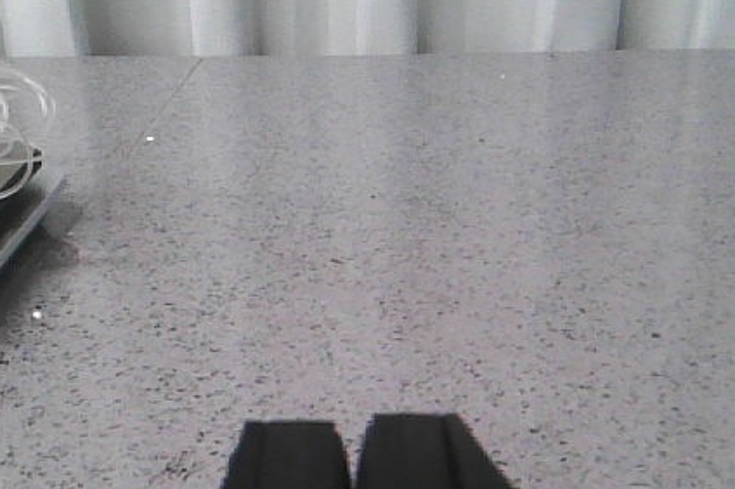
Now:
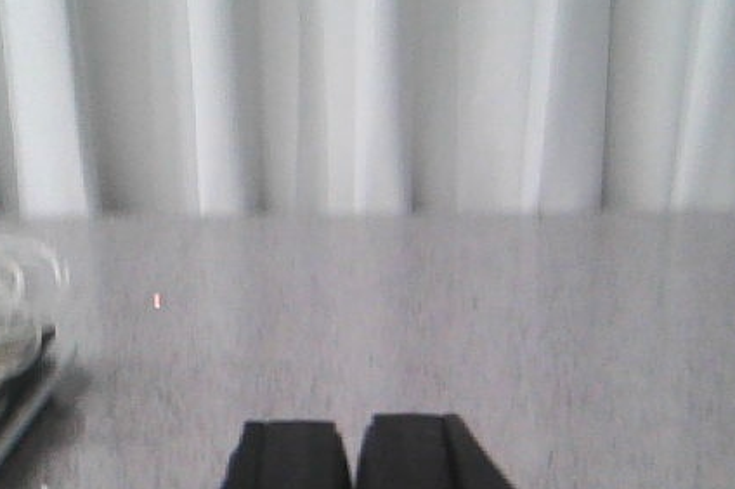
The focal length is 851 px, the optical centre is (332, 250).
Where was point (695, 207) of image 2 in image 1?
[717, 43]
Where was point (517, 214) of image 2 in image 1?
[528, 51]
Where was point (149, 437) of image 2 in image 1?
[144, 264]
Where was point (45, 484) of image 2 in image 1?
[37, 304]
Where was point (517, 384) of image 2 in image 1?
[524, 214]
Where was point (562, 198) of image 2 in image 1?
[576, 36]
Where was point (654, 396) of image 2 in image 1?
[666, 225]
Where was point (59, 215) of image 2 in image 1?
[45, 53]
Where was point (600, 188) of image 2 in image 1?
[617, 25]
